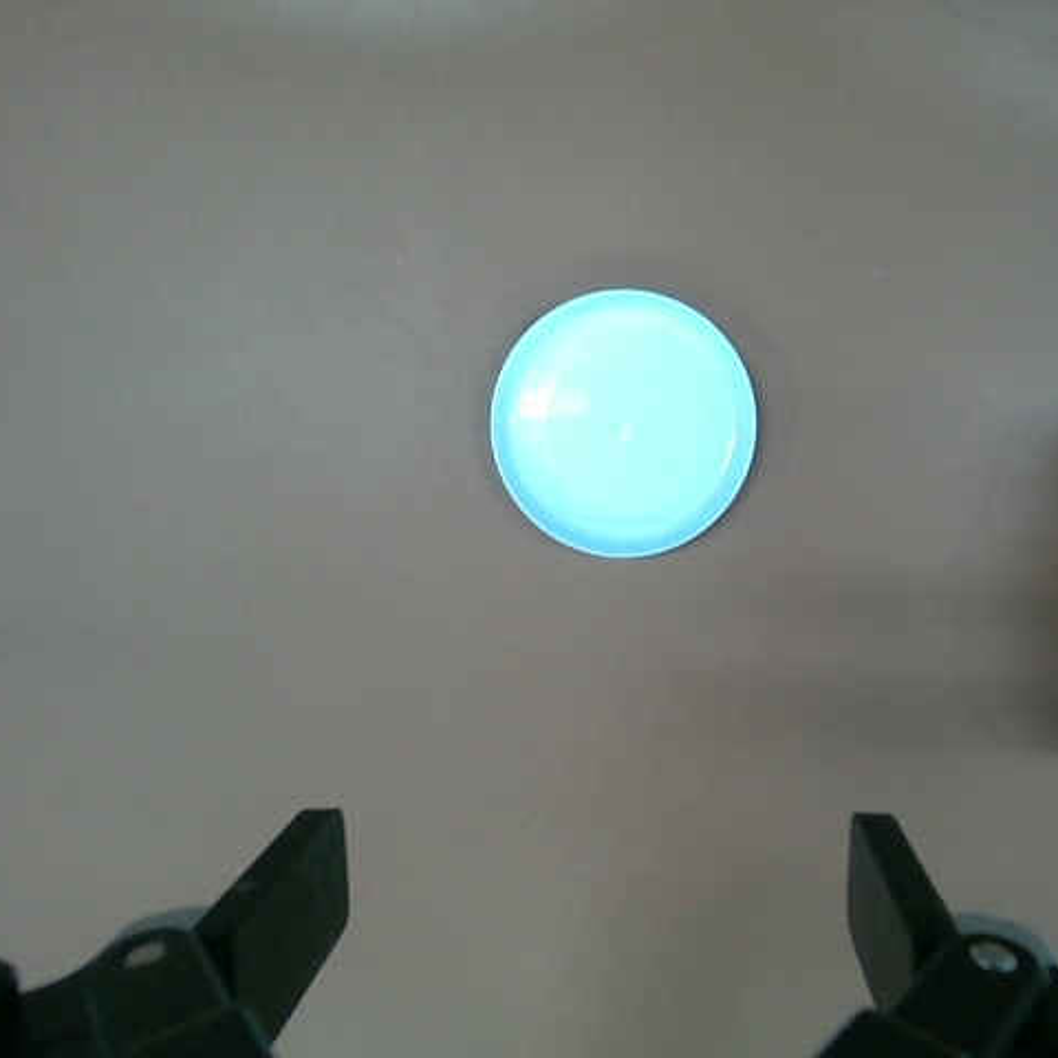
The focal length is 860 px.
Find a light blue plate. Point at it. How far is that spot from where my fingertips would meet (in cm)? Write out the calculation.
Where the fingertips would meet: pixel (597, 861), depth ≈ 16.4 cm
Light blue plate: pixel (622, 402), depth ≈ 60.6 cm
Ahead = object depth - fingertip depth = 60.6 - 16.4 = 44.2 cm
Right of the fingertips ≈ -0.9 cm
Down from the fingertips ≈ -15.9 cm
Total distance = √(ahead² + right² + down²) = √(44.2² + (-0.9)² + (-15.9)²) = 47.0 cm
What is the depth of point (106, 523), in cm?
62.2
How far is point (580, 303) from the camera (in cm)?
59.2
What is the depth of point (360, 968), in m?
0.649
